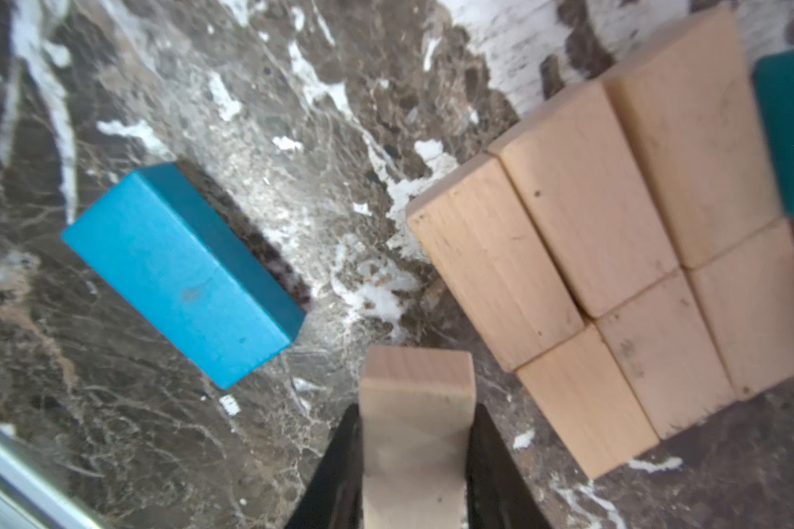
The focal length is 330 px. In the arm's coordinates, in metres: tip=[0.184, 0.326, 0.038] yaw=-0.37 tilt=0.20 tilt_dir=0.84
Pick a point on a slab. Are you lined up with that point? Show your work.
Slab: at (747, 287)
Spot straight below the gripper: (415, 424)
Gap right in the picture: about 0.106 m
Gap up in the picture: about 0.033 m
Picture right, in the arm's axes = (cos(yaw), sin(yaw)) = (cos(-0.37), sin(-0.37)) = (0.932, -0.362)
Picture up, in the arm's axes = (-sin(yaw), cos(yaw)) = (0.362, 0.932)
Move = gap right * picture right + gap up * picture up = 0.106 * (0.932, -0.362) + 0.033 * (0.362, 0.932) = (0.111, -0.008) m
Target = tip + move = (0.184, 0.326) + (0.111, -0.008) = (0.295, 0.318) m
Distance to move = sqrt(0.111^2 + (-0.008)^2) = 0.111 m
Lined up (within 0.02 m)? 0.111 >= 0.02, so no
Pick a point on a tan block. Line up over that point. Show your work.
Tan block: at (565, 154)
Spot straight below the gripper: (415, 424)
Gap right in the picture: about 0.040 m
Gap up in the picture: about 0.070 m
Picture right, in the arm's axes = (cos(yaw), sin(yaw)) = (cos(-0.37), sin(-0.37)) = (0.932, -0.362)
Picture up, in the arm's axes = (-sin(yaw), cos(yaw)) = (0.362, 0.932)
Move = gap right * picture right + gap up * picture up = 0.040 * (0.932, -0.362) + 0.070 * (0.362, 0.932) = (0.063, 0.051) m
Target = tip + move = (0.184, 0.326) + (0.063, 0.051) = (0.247, 0.377) m
Distance to move = sqrt(0.063^2 + 0.051^2) = 0.081 m
Already lined up (within 0.02 m)? 0.081 >= 0.02, so no
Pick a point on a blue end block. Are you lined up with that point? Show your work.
Blue end block: at (150, 236)
Spot straight below the gripper: (415, 424)
Gap right in the picture: about -0.070 m
Gap up in the picture: about 0.051 m
Picture right, in the arm's axes = (cos(yaw), sin(yaw)) = (cos(-0.37), sin(-0.37)) = (0.932, -0.362)
Picture up, in the arm's axes = (-sin(yaw), cos(yaw)) = (0.362, 0.932)
Move = gap right * picture right + gap up * picture up = -0.070 * (0.932, -0.362) + 0.051 * (0.362, 0.932) = (-0.047, 0.073) m
Target = tip + move = (0.184, 0.326) + (-0.047, 0.073) = (0.137, 0.399) m
Distance to move = sqrt((-0.047)^2 + 0.073^2) = 0.087 m
Lined up (within 0.02 m)? 0.087 >= 0.02, so no
